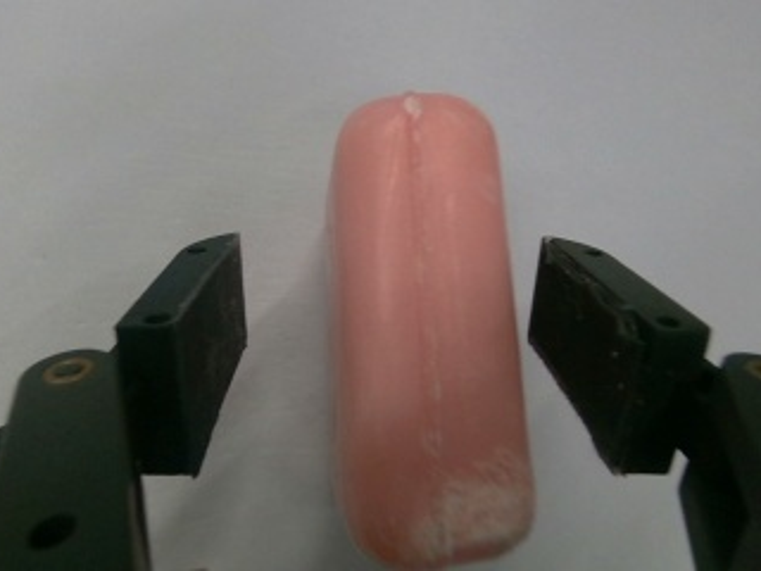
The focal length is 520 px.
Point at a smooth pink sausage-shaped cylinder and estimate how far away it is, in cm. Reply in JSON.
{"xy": [436, 465], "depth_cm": 7.3}
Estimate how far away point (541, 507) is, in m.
0.12
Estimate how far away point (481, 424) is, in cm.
7.5
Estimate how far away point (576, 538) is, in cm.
12.3
